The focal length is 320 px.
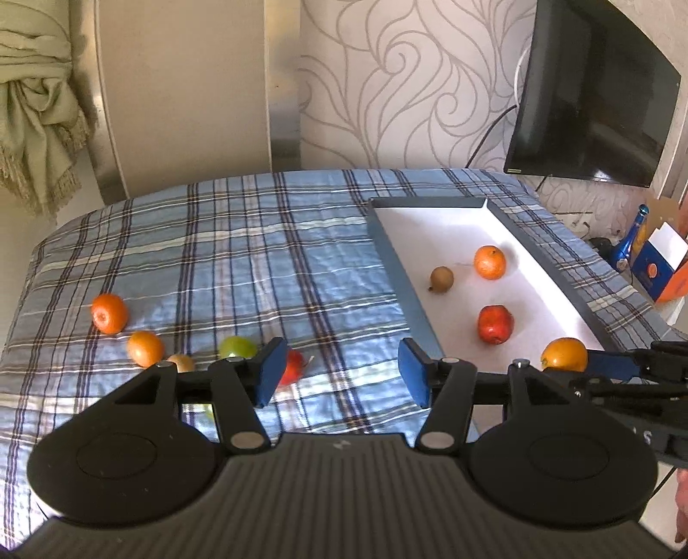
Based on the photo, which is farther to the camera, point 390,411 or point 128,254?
point 128,254

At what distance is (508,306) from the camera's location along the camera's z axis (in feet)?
0.97

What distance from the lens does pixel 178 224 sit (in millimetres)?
383

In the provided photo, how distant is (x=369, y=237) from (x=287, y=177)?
0.16m

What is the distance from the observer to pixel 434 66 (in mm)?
524

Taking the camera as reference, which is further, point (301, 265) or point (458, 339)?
point (301, 265)

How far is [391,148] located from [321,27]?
287mm

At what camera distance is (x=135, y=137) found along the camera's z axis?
1.407 ft

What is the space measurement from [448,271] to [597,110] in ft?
2.42

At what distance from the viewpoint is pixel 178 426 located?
59mm

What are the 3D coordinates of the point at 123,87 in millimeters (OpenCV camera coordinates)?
(-357, -297, 366)

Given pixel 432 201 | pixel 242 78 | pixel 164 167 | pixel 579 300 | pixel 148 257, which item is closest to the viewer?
pixel 579 300

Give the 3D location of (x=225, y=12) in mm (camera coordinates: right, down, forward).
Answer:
(-178, -391, 345)

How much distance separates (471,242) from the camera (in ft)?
1.24

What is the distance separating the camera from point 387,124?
23.28 inches

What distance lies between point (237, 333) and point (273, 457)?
226 mm

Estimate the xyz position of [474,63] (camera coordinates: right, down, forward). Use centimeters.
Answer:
(27.2, -43.0, 52.8)

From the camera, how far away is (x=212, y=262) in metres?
0.34

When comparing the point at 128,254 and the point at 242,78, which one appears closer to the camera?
the point at 128,254

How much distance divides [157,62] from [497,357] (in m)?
0.60

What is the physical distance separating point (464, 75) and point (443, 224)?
0.39 metres

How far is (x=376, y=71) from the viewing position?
51.1cm

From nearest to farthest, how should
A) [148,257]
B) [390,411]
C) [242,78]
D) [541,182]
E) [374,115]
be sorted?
[390,411] → [148,257] → [242,78] → [374,115] → [541,182]
